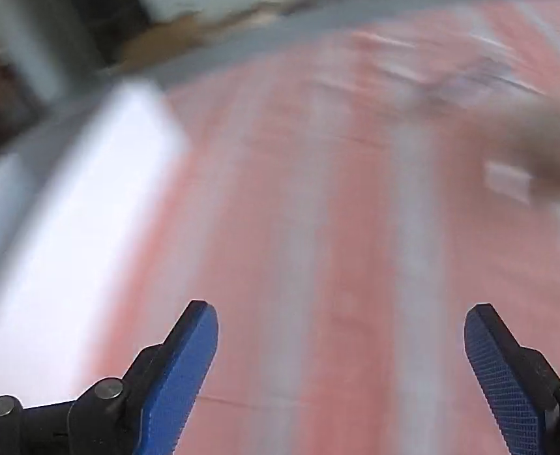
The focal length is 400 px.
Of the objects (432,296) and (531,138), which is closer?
(432,296)

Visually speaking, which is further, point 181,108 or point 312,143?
point 181,108

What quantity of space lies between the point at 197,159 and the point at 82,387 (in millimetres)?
263

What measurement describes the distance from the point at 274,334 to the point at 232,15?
3040 millimetres

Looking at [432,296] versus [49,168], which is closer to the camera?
[432,296]

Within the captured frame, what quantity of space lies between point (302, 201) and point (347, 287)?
0.094 m

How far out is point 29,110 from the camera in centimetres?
344.1

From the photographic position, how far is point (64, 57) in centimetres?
343.1

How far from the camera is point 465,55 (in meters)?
0.372

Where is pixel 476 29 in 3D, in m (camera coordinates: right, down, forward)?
(0.233, -0.240, 0.403)

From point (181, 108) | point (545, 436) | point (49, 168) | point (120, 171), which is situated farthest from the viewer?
point (181, 108)

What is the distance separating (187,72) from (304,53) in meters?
2.186

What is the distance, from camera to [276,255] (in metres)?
0.291

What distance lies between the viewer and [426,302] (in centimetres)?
21.8

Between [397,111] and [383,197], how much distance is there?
110 millimetres

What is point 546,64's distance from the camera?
1.024ft

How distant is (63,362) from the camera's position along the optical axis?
0.288 m

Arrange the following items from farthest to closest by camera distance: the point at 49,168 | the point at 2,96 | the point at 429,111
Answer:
1. the point at 2,96
2. the point at 49,168
3. the point at 429,111

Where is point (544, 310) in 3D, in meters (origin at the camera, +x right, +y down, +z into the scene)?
(0.141, 0.048, 0.181)

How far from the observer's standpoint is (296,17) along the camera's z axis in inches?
93.02

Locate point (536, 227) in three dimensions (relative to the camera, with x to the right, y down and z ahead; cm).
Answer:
(15.8, 0.3, 21.4)

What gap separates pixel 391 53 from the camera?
0.429 m

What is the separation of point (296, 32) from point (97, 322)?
2232 mm
